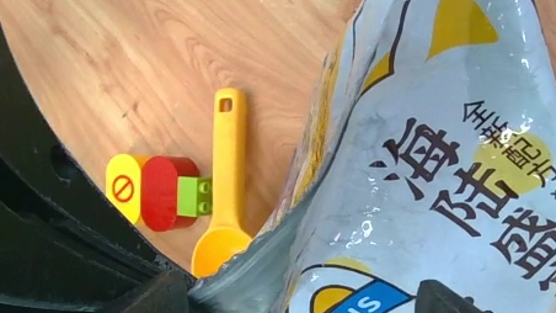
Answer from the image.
Operator: Tell me the sideways distance I'd have to cover to line up with the yellow scoop. Give it in cm. Just the number. Count right as positive.
Robot: -6.6
Operator: How far do I shift left or right to line up with the handle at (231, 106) (cm)? Just the number. Use signs: + is right.
Robot: -6.6
Operator: what's the forward distance to the yellow scoop from the fingertips along the gripper's pointing direction
Give it in cm. Just the number.
Robot: 16.5
Operator: Going 42 centimeters along the direction the fingers point: short of the handle still?
Robot: no
